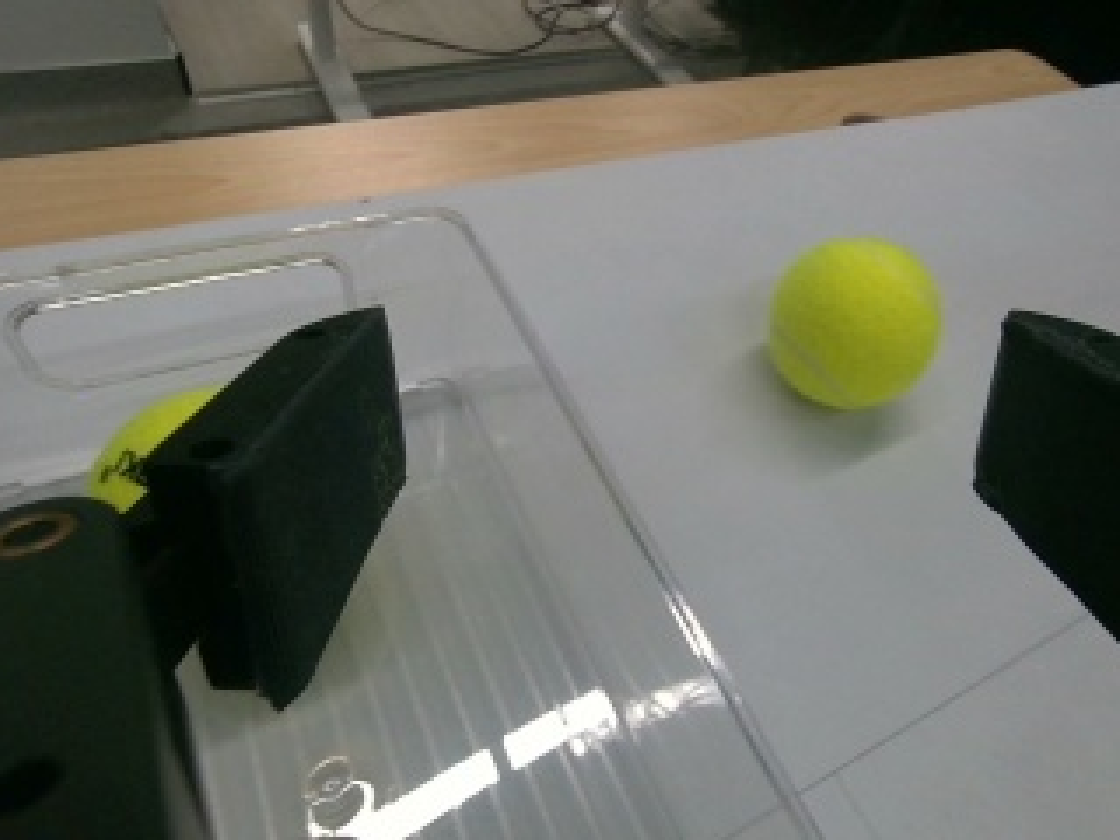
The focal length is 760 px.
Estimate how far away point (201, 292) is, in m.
0.293
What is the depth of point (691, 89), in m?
0.517
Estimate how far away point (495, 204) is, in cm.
36.3
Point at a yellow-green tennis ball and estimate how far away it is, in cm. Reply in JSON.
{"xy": [117, 481], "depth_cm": 17.5}
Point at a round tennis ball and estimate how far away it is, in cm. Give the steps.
Location: (859, 302)
Endpoints: (771, 323), (939, 323)
Apparent size = 939 - 771 = 168 px
True size ≈ 6.1 cm
Distance = focal length * true size / apparent size = 760 * 6.1 / 168 = 27.6 cm
